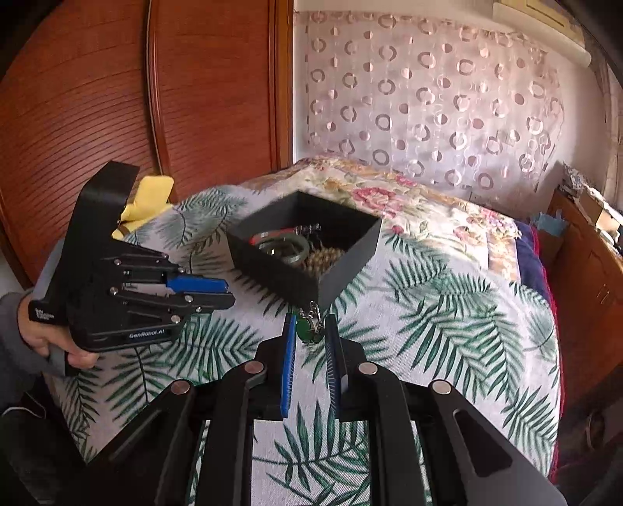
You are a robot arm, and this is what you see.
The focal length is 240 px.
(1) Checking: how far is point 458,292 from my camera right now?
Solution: 251 mm
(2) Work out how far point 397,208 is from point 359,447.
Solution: 1022 mm
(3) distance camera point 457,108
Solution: 1293 mm
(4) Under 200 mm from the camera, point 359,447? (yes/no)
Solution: yes
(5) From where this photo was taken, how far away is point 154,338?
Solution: 125 mm
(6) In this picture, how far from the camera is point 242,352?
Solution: 199 mm
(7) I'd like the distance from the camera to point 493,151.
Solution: 1310 mm
